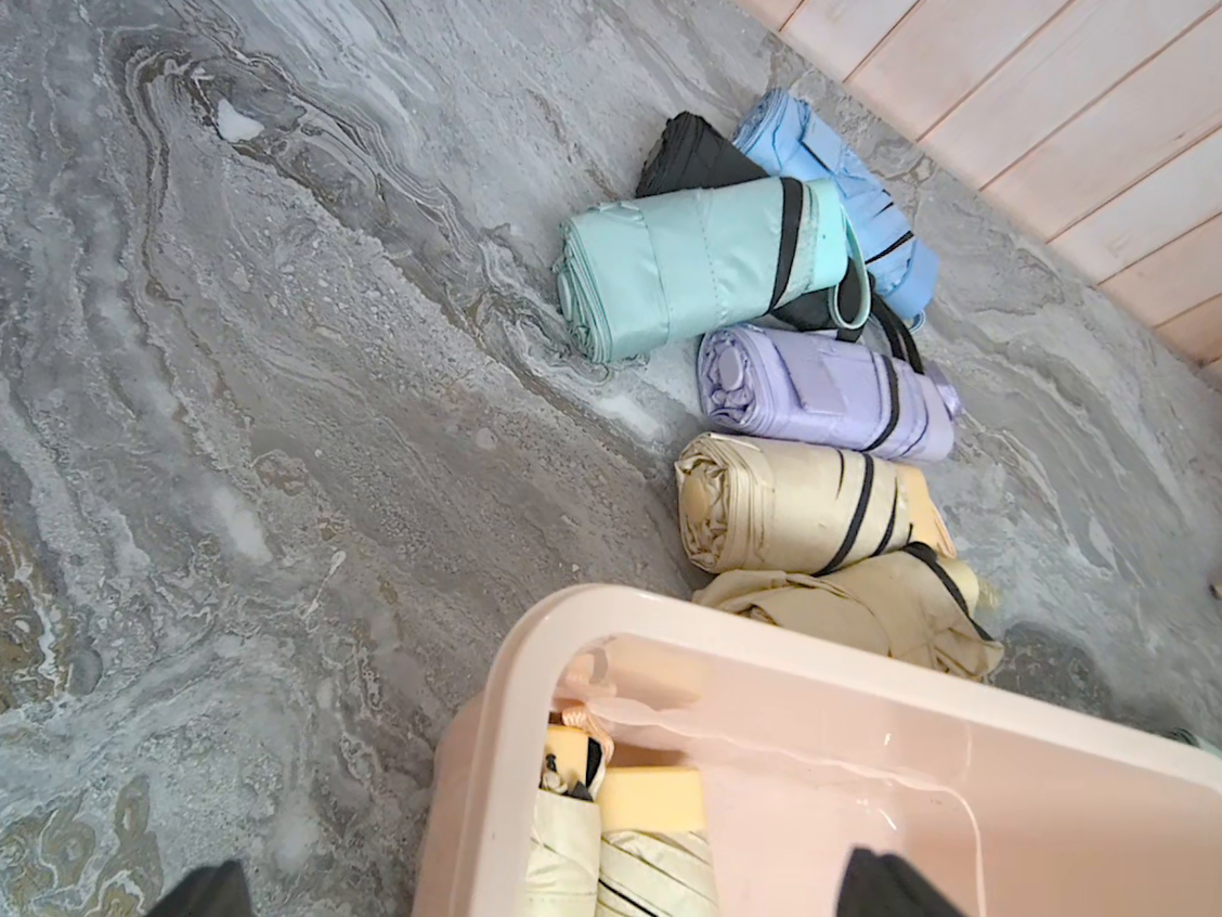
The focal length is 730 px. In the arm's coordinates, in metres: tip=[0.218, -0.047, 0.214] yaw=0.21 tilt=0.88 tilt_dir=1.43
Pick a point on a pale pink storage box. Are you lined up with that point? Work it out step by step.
Pale pink storage box: pixel (874, 687)
Going straight down, the gripper lands at: (336, 798)
Offset right in the image: about 0.127 m
Offset up in the image: about 0.031 m
Image right, in the arm's axes = (cos(yaw), sin(yaw)) = (cos(0.21), sin(0.21)) = (0.978, 0.208)
Image up, in the arm's axes = (-sin(yaw), cos(yaw)) = (-0.208, 0.978)
Move = offset right * image right + offset up * image up = 0.127 * (0.978, 0.208) + 0.031 * (-0.208, 0.978) = (0.118, 0.057) m
Goal = tip + move = (0.218, -0.047) + (0.118, 0.057) = (0.336, 0.010) m
Distance to move = sqrt(0.118^2 + 0.057^2) = 0.131 m
Lined up (within 0.02 m)? 0.131 >= 0.02, so no
